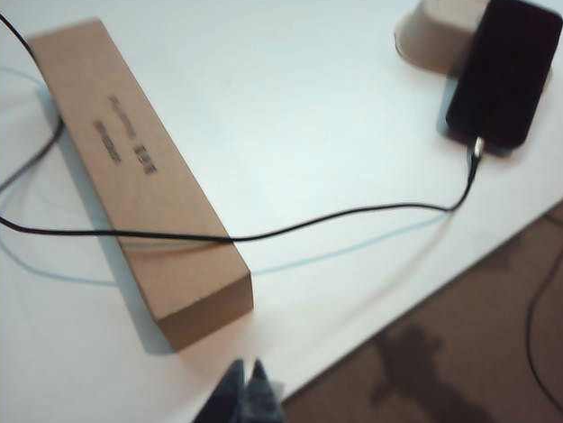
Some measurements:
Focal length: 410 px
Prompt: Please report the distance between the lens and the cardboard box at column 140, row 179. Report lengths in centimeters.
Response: 29.7 cm

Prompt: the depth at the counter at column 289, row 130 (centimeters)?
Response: 42.2 cm

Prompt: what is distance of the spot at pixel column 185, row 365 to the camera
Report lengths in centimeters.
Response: 29.8 cm

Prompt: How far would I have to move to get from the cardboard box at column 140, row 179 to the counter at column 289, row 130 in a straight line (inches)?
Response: 7.0 in

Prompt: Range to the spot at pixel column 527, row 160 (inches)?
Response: 16.8 in

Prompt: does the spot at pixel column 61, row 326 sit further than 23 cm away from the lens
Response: Yes

